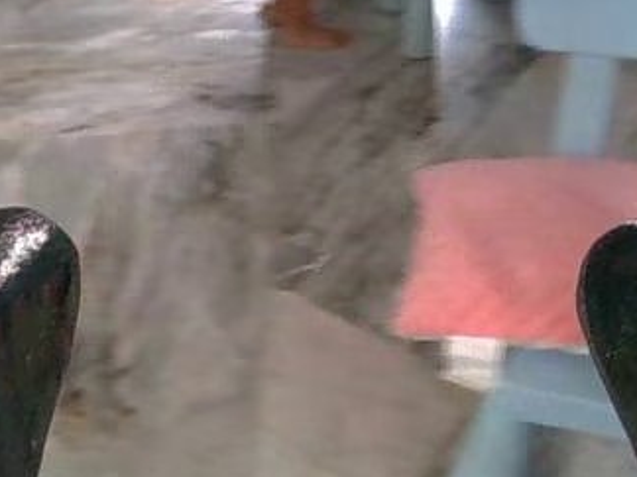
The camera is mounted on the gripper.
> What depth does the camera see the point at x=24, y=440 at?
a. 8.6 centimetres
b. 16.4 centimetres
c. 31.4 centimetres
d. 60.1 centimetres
a.
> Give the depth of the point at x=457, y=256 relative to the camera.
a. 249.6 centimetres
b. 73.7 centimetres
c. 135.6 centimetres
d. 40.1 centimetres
b.
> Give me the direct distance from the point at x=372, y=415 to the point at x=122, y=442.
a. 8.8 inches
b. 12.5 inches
b.
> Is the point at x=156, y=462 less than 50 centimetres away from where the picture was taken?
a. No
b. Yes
a.
